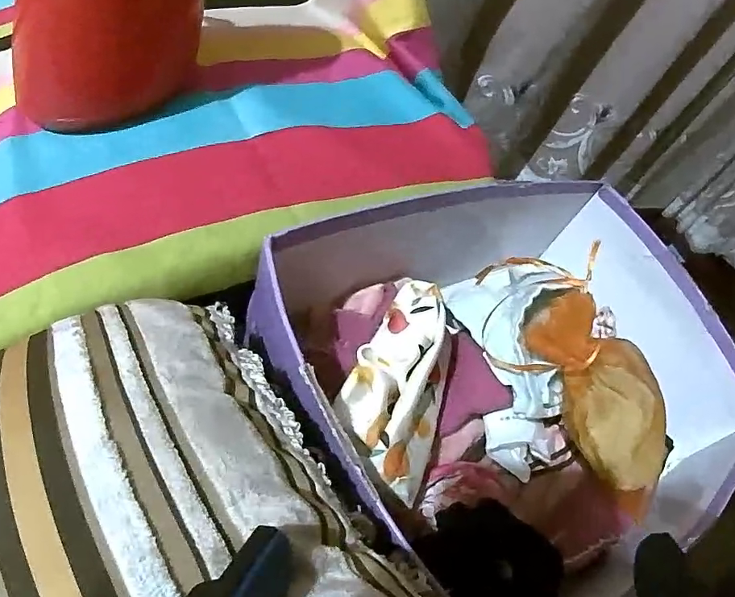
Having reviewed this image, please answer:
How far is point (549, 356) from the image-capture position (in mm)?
246

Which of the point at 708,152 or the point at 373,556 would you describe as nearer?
the point at 373,556

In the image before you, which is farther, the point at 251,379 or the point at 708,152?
the point at 708,152

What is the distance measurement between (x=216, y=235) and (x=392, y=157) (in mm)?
134

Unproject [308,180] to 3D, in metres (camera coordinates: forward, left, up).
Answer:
(0.290, 0.036, 0.071)

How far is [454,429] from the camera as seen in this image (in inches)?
10.23

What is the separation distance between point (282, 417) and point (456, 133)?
0.266m

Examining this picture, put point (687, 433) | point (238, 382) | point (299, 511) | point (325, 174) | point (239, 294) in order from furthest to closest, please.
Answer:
point (687, 433) > point (325, 174) > point (239, 294) > point (238, 382) > point (299, 511)

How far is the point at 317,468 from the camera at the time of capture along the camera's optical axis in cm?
16.3

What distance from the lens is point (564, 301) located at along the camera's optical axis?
0.823ft

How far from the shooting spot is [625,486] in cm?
24.4

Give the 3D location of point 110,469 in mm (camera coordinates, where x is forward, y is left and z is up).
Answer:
(116, 71, -41)

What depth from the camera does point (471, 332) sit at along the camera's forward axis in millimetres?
277

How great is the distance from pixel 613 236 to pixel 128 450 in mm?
392

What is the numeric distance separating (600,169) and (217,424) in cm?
124.5

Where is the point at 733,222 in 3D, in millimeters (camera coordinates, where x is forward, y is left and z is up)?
(1369, -1226, 327)

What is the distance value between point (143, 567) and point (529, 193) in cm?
32.7

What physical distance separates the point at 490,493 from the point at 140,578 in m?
0.185

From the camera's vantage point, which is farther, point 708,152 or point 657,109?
point 708,152

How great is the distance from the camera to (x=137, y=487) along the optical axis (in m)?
0.115

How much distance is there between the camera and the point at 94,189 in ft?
0.812

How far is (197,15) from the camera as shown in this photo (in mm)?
276

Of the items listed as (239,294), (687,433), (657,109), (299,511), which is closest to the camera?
(299,511)
